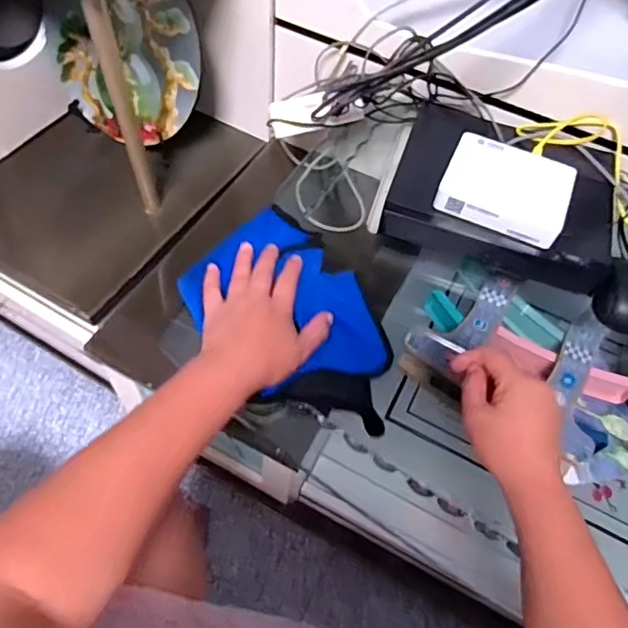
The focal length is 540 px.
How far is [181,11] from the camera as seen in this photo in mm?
728

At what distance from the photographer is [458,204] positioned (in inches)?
22.85

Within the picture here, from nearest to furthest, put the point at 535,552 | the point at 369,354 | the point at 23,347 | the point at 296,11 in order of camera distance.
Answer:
the point at 535,552 < the point at 369,354 < the point at 296,11 < the point at 23,347

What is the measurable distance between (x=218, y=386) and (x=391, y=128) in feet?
1.730

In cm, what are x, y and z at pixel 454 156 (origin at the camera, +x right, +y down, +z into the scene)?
(15.9, -17.8, 60.6)

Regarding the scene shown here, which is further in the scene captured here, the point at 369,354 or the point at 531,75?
the point at 531,75

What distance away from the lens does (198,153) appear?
2.970 feet

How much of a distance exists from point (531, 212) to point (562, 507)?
308 millimetres

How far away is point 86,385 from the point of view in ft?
3.394

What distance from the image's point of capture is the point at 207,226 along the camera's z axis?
2.755ft

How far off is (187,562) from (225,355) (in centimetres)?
21.3

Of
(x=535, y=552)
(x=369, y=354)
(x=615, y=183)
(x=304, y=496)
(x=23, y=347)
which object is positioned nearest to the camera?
(x=535, y=552)

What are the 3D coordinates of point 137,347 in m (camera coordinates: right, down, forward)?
(-0.246, 0.046, 0.747)

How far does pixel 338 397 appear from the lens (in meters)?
0.509

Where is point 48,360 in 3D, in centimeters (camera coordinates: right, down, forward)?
(-52.2, 9.1, 105.4)

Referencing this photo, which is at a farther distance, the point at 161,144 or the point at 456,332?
the point at 161,144

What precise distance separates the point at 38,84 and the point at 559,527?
3.150 feet

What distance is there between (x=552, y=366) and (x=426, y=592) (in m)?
0.430

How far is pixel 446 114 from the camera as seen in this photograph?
0.688m

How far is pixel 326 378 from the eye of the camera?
517mm

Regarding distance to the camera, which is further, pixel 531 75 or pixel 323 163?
pixel 323 163

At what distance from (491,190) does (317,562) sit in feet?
2.153

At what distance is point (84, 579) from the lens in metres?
0.338
